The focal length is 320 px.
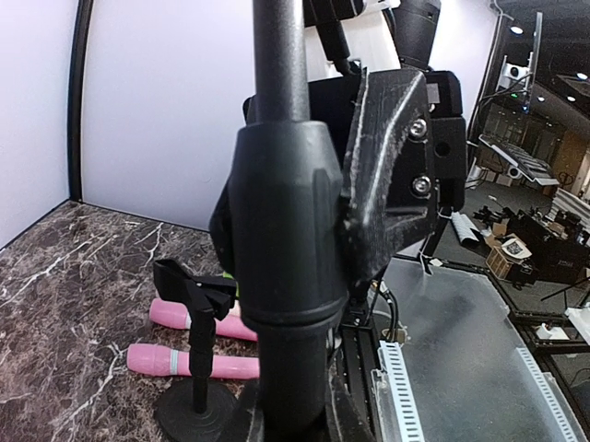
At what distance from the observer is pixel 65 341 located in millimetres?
375

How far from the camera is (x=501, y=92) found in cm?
59.8

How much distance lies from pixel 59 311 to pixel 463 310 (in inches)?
33.23

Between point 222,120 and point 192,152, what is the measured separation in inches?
4.41

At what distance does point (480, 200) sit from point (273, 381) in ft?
15.963

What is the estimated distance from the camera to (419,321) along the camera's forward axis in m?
0.603

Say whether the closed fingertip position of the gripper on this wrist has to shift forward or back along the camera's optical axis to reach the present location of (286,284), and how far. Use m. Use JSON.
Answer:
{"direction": "back", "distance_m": 0.035}

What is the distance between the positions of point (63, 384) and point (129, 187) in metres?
0.581

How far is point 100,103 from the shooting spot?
2.253ft

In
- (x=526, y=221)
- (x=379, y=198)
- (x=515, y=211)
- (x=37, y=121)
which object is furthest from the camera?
(x=515, y=211)

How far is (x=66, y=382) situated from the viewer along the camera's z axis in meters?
0.318

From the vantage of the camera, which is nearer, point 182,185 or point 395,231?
point 395,231

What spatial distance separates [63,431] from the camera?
0.845ft

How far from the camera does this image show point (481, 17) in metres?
0.545

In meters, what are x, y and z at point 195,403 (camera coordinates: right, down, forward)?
(-0.109, 0.216, 0.323)

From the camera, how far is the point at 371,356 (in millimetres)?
498

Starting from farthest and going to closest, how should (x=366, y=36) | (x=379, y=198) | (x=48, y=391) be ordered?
(x=48, y=391)
(x=366, y=36)
(x=379, y=198)

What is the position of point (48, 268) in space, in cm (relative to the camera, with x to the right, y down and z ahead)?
(-46.6, 9.0, 49.1)

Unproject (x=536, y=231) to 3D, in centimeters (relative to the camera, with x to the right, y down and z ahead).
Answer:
(272.8, 10.1, 272.8)

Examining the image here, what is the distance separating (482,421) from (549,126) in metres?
4.873

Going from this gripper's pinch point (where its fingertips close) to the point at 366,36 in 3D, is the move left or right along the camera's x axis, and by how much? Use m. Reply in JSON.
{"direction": "right", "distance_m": 0.044}

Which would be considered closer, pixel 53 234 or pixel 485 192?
pixel 53 234

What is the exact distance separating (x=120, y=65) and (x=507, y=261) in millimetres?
3220

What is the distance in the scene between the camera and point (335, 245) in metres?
0.062

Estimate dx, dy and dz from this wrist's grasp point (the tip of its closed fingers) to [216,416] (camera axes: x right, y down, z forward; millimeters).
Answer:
(-91, 187, 243)

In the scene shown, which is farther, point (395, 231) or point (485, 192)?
point (485, 192)

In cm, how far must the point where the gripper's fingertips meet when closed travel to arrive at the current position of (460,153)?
11.8
